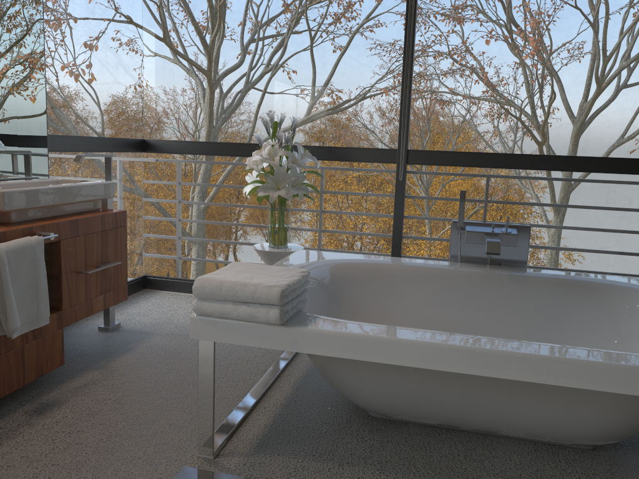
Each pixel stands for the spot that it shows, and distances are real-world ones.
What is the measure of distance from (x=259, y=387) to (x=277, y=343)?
74 cm

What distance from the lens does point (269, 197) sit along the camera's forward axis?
303cm

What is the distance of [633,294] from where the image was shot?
2.50 m

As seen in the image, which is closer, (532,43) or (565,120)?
(565,120)

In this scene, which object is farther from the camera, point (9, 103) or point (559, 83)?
point (559, 83)

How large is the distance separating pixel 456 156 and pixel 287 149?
3.44 feet

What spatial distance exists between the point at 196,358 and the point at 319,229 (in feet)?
15.3

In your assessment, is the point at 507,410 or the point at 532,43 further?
the point at 532,43

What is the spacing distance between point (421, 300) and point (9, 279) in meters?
1.80

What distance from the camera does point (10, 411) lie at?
2.17m

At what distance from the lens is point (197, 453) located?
1.93 metres

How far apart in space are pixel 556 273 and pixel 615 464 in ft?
3.24

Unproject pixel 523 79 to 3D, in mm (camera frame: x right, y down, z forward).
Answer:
(1783, -1353, 4844)

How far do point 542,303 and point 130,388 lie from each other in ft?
6.32

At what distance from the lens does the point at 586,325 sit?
255 cm

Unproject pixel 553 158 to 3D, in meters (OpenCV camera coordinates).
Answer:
(1.39, -0.45, 3.27)

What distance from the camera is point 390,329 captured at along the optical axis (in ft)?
5.78

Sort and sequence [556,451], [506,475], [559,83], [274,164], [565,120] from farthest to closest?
[559,83] > [565,120] > [274,164] > [556,451] > [506,475]

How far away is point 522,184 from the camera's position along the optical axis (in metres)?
17.1

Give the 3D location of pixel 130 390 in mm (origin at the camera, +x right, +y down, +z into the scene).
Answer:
(-814, 677, 2387)

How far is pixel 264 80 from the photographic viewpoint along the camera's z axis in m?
5.70

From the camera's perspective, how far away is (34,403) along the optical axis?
223 centimetres

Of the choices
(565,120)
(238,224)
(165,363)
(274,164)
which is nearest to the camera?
(165,363)
